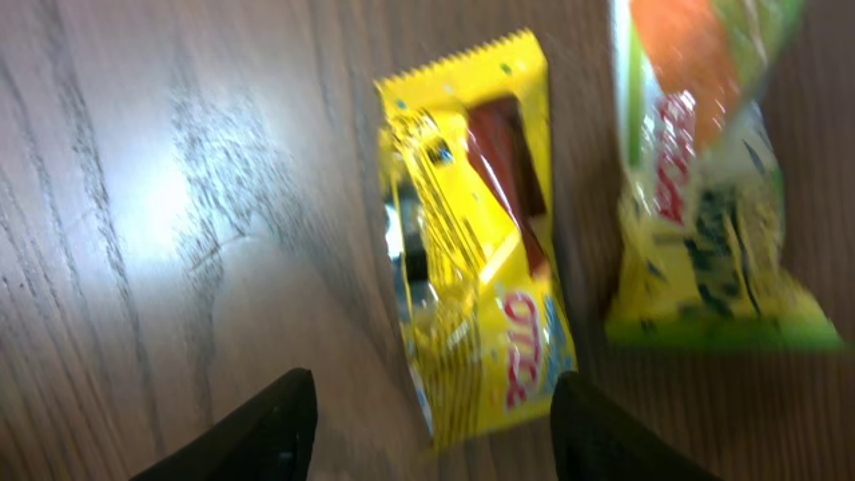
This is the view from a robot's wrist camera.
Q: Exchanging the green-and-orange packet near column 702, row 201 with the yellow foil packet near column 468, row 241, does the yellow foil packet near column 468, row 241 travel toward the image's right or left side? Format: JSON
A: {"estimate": "right"}
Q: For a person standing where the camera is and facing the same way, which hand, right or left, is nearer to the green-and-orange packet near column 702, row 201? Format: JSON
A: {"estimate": "right"}
